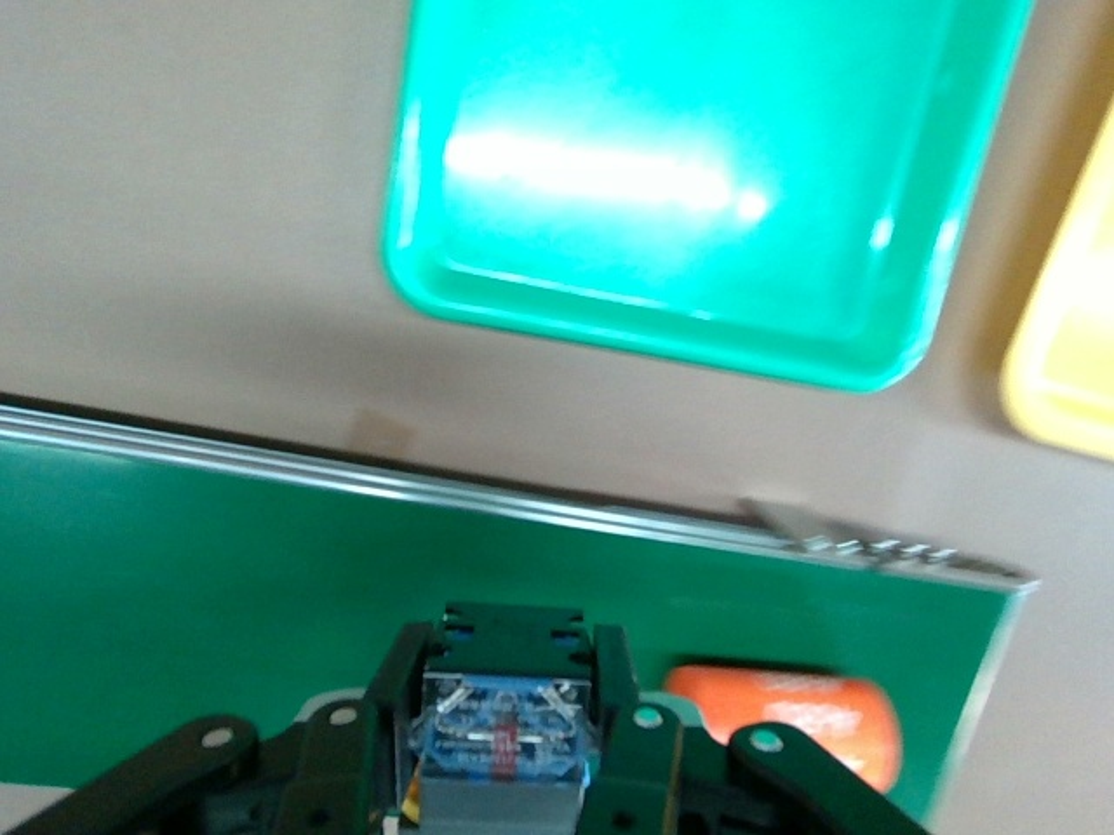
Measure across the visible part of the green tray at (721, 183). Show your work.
True span ≈ 25.3 cm
Opposite edges: (400, 126), (970, 199)
Span in pixels = sqrt((970 - 400)^2 + (199 - 126)^2) = 575 px
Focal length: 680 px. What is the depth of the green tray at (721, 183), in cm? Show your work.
Depth = focal length * true span / span in pixels = 680 * 25.3 / 575 = 29.9 cm
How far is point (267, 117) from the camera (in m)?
0.290
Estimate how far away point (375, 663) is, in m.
0.277
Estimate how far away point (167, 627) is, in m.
0.264
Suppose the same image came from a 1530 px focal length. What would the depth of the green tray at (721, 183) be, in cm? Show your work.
Depth = focal length * true span / span in pixels = 1530 * 25.3 / 575 = 67.3 cm
